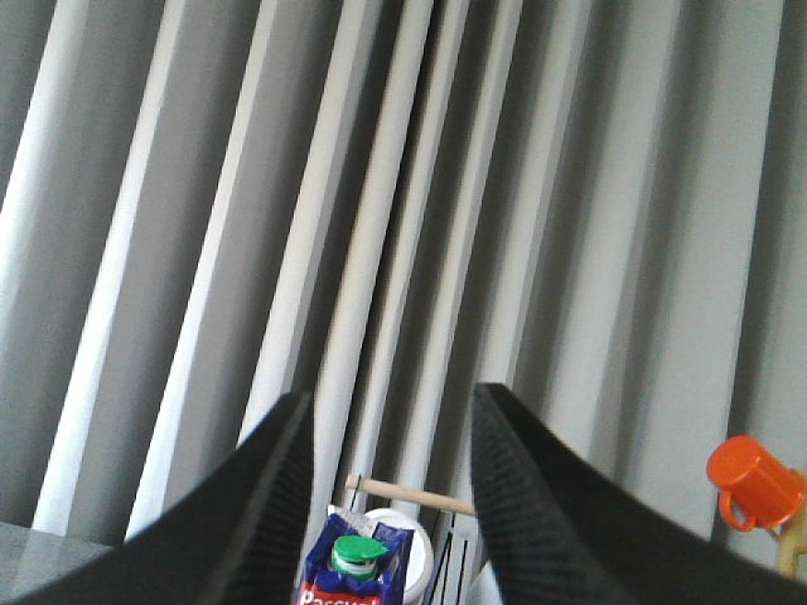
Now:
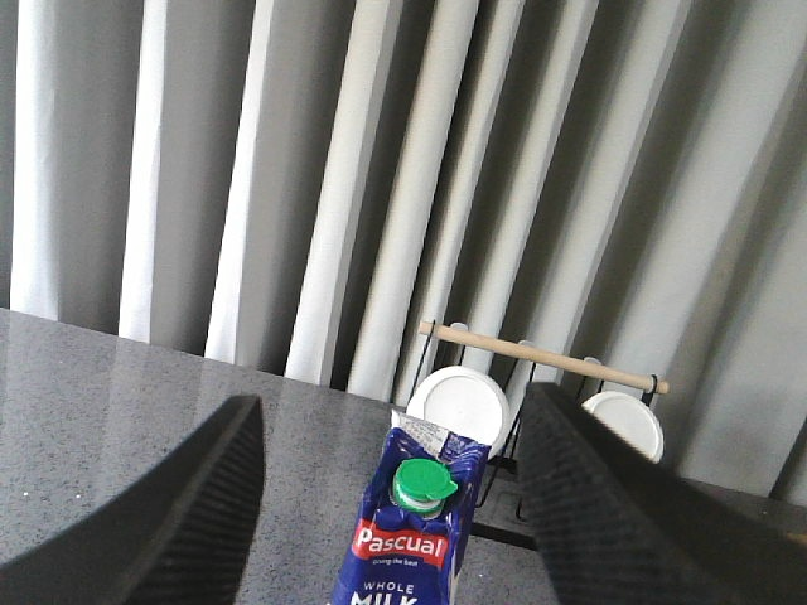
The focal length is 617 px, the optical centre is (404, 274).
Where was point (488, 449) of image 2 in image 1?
[413, 532]
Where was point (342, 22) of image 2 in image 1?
[282, 235]
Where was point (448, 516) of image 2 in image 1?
[380, 578]
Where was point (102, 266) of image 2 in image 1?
[28, 456]
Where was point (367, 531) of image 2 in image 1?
[309, 593]
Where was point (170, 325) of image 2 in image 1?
[90, 516]
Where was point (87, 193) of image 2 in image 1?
[29, 381]
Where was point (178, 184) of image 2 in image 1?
[122, 369]
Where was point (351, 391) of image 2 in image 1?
hidden
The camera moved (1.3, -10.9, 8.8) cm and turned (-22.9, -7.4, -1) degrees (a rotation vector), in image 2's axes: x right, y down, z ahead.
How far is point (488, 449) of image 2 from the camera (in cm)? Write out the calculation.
Match in image 1: (413, 532)
Lens distortion: small
Without the rotation = (413, 532) rotated by (22.9, 7.4, 1) degrees = (488, 273)
Parallax in y = 273 - 449 = -176 px
Pixels from centre = 273 - 274 = -1 px
Depth = (focal length × move down - pixels from centre × move ahead) / parallax = (617 × (-10.9) - (-1) × 8.8) / (-176) = (-6725.3 - (-8.8)) / (-176) = -6716.5 / (-176) = 38.2 cm
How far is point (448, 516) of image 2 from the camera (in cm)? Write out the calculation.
Match in image 1: (380, 578)
Lens distortion: small
Without the rotation = (380, 578) rotated by (22.9, 7.4, 1) degrees = (457, 310)
Parallax in y = 310 - 516 = -206 px
Pixels from centre = 310 - 274 = 36 px
Depth = (focal length × move down - pixels from centre × move ahead) / parallax = (617 × (-10.9) - 36 × 8.8) / (-206) = (-6725.3 - 316.8) / (-206) = -7042.1 / (-206) = 34.2 cm
